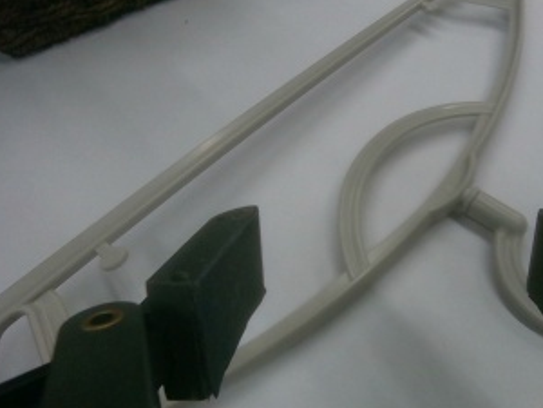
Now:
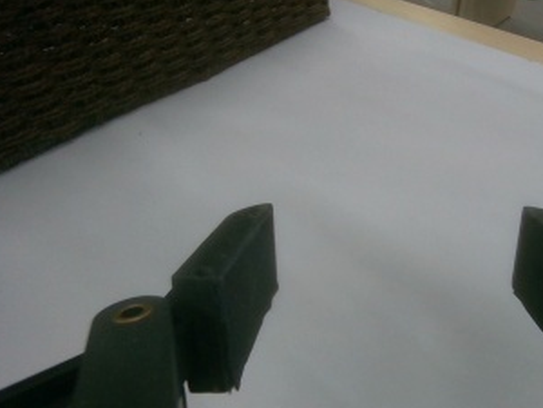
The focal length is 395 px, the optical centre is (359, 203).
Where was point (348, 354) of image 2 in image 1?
[431, 299]
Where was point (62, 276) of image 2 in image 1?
[97, 174]
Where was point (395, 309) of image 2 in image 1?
[490, 252]
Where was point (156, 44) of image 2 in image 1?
out of view
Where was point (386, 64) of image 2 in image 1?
out of view
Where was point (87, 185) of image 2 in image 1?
[126, 75]
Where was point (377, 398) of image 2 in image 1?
[467, 356]
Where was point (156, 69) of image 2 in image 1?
out of view
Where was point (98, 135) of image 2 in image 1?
[139, 20]
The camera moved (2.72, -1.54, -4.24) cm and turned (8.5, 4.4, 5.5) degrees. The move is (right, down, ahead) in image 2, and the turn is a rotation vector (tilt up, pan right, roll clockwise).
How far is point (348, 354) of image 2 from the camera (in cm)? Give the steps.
In image 1: (431, 299)
Lens distortion: small
Corrected for the turn = (431, 299) rotated by (-8.5, -4.4, -5.5) degrees = (415, 356)
Parallax in x = 415 - 348 = 67 px
Pixels from centre = 415 - 359 = 56 px
Depth = (focal length * move right - pixels from centre * move ahead) / parallax = (395 * 2.72 - 56 * (-4.24)) / 67 = (1074.4 - (-237.44)) / 67 = 1311.84 / 67 = 19.6 cm
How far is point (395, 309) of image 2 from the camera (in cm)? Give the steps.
In image 1: (490, 252)
Lens distortion: small
Corrected for the turn = (490, 252) rotated by (-8.5, -4.4, -5.5) degrees = (467, 300)
Parallax in x = 467 - 395 = 72 px
Pixels from centre = 467 - 359 = 108 px
Depth = (focal length * move right - pixels from centre * move ahead) / parallax = (395 * 2.72 - 108 * (-4.24)) / 72 = (1074.4 - (-457.92)) / 72 = 1532.32 / 72 = 21.3 cm
